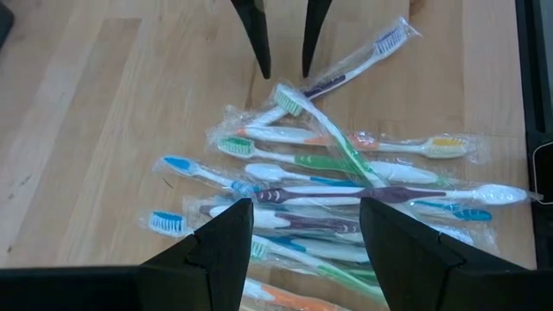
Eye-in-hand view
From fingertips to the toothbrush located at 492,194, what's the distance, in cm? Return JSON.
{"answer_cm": 15.1}
